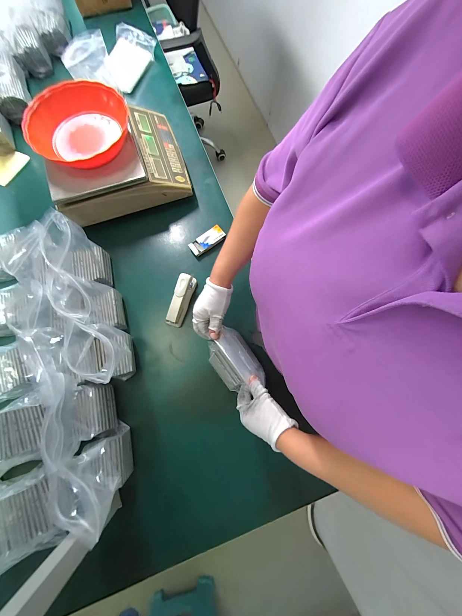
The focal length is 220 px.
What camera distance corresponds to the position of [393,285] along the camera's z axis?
0.167 meters

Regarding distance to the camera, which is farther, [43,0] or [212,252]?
[43,0]

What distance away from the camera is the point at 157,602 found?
884 mm

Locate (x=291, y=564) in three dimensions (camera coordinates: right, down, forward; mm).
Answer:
(283, 1197, 1050)

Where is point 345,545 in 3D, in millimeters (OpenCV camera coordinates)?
(533, 1111, 1052)

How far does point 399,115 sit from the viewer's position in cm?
15.9

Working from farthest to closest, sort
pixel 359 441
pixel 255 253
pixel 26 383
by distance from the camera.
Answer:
pixel 26 383, pixel 255 253, pixel 359 441

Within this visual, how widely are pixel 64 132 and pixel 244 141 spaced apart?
58.28 inches

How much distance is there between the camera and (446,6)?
0.134m

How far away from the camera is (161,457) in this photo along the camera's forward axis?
478mm

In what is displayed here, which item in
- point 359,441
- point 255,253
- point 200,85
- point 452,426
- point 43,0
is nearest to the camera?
point 452,426

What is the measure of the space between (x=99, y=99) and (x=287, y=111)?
1.395 m

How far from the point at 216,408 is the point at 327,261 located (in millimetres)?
439

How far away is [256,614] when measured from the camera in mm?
975

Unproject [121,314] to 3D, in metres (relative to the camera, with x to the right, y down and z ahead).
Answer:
(-0.243, 0.015, 0.498)

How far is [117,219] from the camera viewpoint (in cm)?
57.5

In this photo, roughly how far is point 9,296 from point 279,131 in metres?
1.826

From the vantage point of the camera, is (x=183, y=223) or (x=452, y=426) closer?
(x=452, y=426)

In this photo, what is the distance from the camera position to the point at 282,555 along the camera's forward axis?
1072 millimetres

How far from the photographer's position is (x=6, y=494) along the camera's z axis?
39.6cm

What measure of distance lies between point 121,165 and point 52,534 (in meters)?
0.723

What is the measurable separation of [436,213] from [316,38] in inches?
65.17
